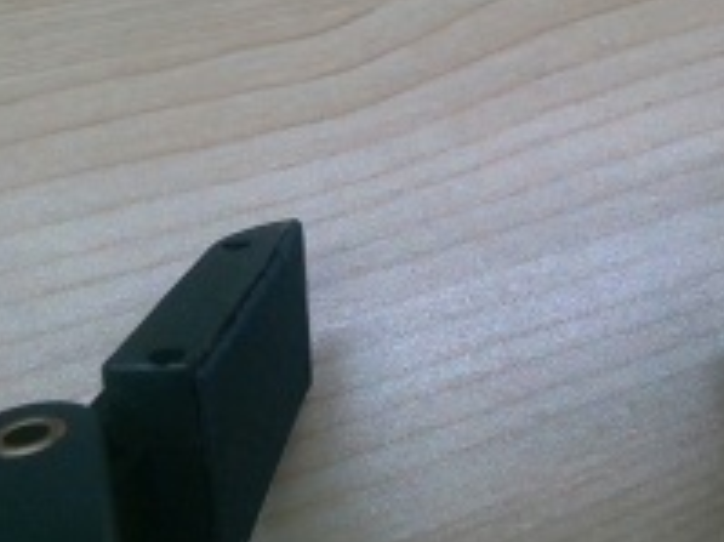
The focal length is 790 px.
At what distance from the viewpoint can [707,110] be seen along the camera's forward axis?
124 millimetres

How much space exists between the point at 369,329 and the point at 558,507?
0.035 m

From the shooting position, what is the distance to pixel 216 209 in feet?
0.409

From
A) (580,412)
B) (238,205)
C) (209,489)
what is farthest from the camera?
(238,205)

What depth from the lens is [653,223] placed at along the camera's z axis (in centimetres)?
11.6

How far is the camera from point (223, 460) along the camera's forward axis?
72mm

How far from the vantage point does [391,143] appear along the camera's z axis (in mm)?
127

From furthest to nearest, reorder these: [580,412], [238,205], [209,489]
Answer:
[238,205], [580,412], [209,489]

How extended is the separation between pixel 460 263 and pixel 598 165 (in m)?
0.028

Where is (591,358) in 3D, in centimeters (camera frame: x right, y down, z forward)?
(3.2, 1.2, 10.8)

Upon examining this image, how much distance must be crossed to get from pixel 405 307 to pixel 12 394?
0.054m

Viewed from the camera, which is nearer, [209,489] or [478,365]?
[209,489]

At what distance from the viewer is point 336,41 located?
5.44 inches

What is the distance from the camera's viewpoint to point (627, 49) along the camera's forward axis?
0.132 m

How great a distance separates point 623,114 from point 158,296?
0.257ft

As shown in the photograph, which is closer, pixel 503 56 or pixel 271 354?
pixel 271 354

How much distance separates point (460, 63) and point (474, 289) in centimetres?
4.3

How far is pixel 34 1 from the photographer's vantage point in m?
0.149

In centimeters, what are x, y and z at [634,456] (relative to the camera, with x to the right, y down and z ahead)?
(3.6, 2.4, 10.1)

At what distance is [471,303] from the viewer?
11.3 centimetres

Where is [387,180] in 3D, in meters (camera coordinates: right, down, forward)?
(0.004, -0.014, 0.124)

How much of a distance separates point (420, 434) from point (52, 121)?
3.14 inches
